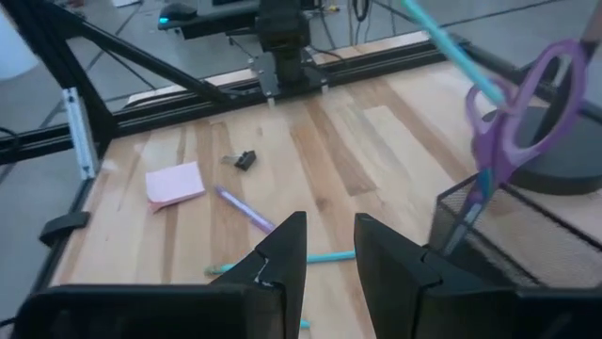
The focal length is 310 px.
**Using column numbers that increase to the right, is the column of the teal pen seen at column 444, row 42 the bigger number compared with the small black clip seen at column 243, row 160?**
yes

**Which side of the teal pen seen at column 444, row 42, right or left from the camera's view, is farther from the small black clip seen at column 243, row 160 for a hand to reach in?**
right

